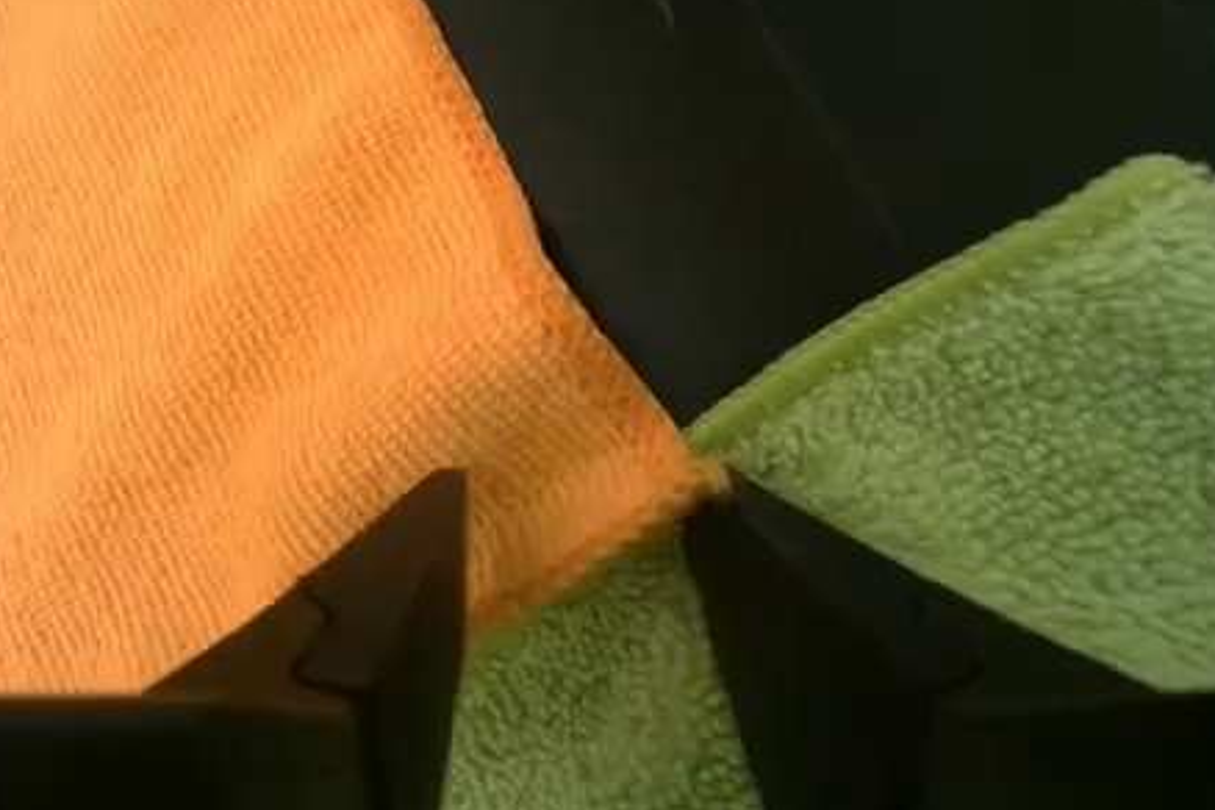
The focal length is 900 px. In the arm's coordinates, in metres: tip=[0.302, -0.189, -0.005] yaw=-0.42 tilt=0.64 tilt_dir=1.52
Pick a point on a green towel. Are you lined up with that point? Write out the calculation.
Green towel: pixel (1052, 431)
Going straight down, the gripper lands at: (586, 515)
Error right in the picture ~ 0.051 m
Error up in the picture ~ 0.008 m
Picture right, in the arm's axes = (cos(yaw), sin(yaw)) = (cos(-0.42), sin(-0.42)) = (0.913, -0.408)
Picture up, in the arm's axes = (-sin(yaw), cos(yaw)) = (0.408, 0.913)
Move = error right * picture right + error up * picture up = 0.051 * (0.913, -0.408) + 0.008 * (0.408, 0.913) = (0.050, -0.014) m
New position = tip + move = (0.302, -0.189) + (0.050, -0.014) = (0.352, -0.203) m
Length of the move = sqrt(0.050**2 + (-0.014)**2) = 0.052 m
Lined up (within 0.02 m)? 0.052 >= 0.02, so no
